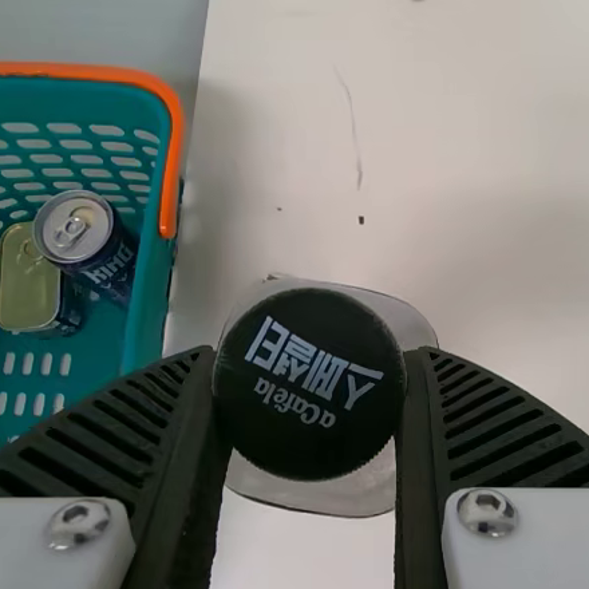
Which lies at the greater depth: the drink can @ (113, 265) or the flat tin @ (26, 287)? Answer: the flat tin
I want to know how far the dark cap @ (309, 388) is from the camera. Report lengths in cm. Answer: 10.5 cm
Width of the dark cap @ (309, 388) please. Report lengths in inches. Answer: 1.5 in
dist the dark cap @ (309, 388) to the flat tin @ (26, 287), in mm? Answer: 443 mm
